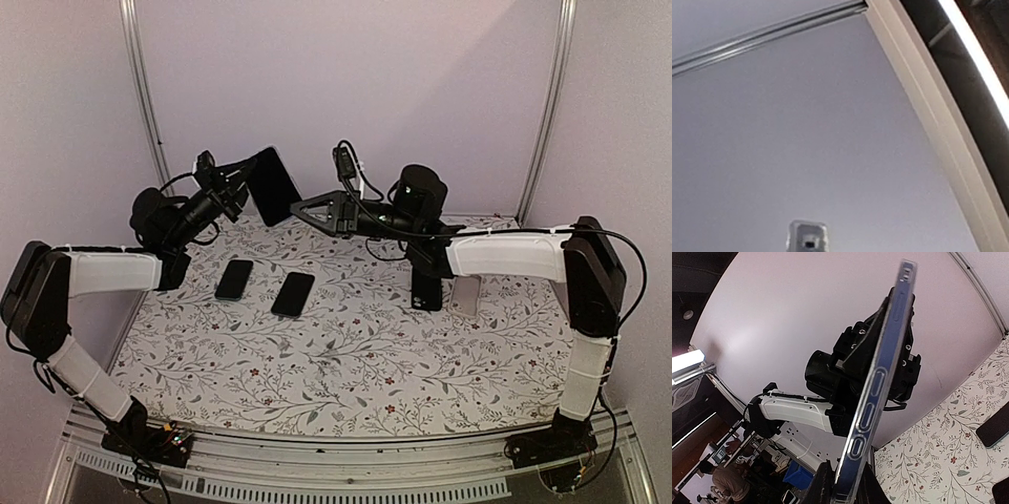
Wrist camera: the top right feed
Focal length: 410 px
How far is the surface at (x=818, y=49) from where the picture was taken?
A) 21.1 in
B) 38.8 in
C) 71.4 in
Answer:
B
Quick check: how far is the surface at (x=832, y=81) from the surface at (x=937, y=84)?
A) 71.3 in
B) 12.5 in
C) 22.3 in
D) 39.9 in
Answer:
A
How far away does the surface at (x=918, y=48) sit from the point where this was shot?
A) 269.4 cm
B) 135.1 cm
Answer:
A
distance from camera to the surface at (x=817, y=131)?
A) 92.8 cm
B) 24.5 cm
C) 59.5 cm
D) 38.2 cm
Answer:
A
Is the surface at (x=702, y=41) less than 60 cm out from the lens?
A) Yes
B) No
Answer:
B
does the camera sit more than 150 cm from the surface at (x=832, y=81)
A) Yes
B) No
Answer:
B
